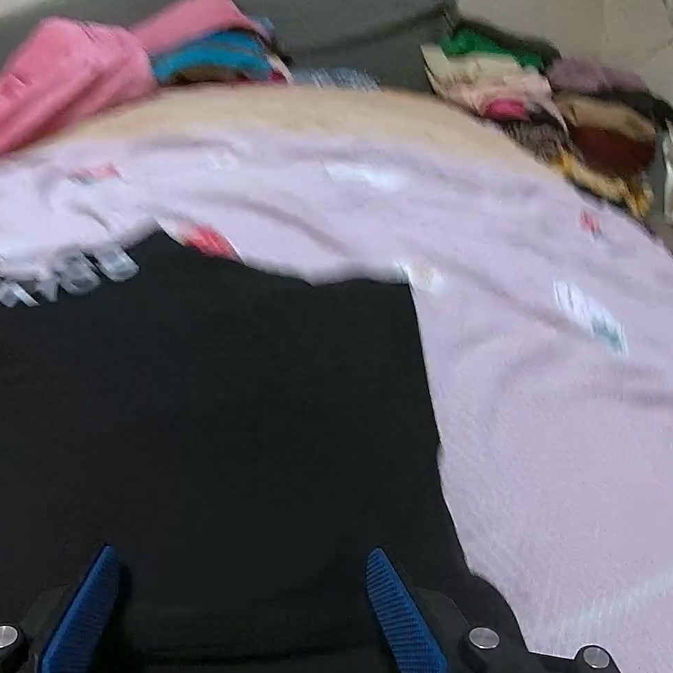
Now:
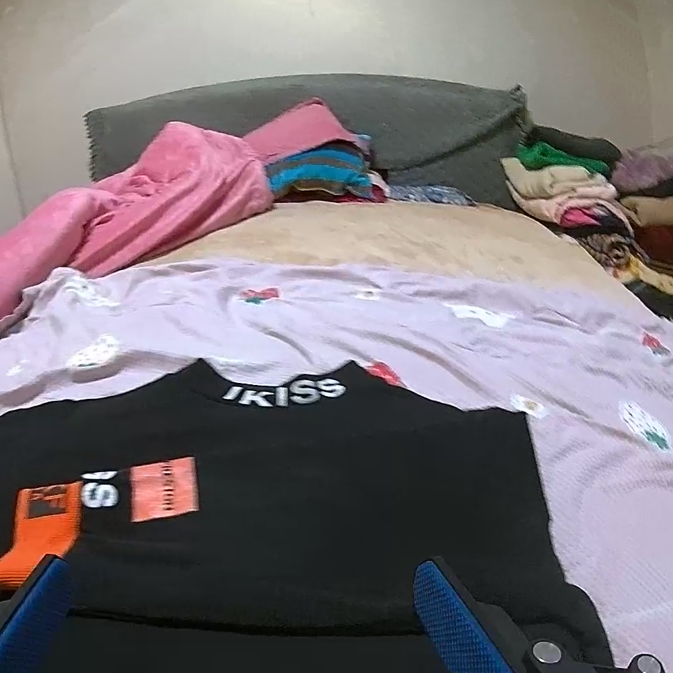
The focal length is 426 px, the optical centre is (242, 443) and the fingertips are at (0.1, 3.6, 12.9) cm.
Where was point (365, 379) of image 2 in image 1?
[176, 251]
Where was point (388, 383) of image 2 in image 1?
[205, 254]
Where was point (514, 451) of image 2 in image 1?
[395, 342]
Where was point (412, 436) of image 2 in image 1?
[241, 323]
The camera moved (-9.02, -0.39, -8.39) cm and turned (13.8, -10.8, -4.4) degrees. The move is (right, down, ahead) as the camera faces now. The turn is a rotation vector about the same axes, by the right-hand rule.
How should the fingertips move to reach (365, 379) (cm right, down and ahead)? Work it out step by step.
Same point in image 1: (176, 251)
Lens distortion: too large to triangulate
Estimated depth ≈ 33.7 cm
Right of the camera ≈ 10.1 cm
Down from the camera ≈ -5.3 cm
Offset = (right, down, depth) - fingertips = (10.1, -5.3, 33.7) - (0.1, 3.6, 12.9) = (10.0, -8.9, 20.8) cm
If I closed now, would that point be between the fingertips? no
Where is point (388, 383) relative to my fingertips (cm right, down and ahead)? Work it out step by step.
Same point in image 1: (205, 254)
Lens distortion: too large to triangulate
Estimated depth ≈ 33.1 cm
Right of the camera ≈ 11.9 cm
Down from the camera ≈ -4.9 cm
Offset = (right, down, depth) - fingertips = (11.9, -4.9, 33.1) - (0.1, 3.6, 12.9) = (11.8, -8.5, 20.2) cm
If I closed now, would that point be between the fingertips? no
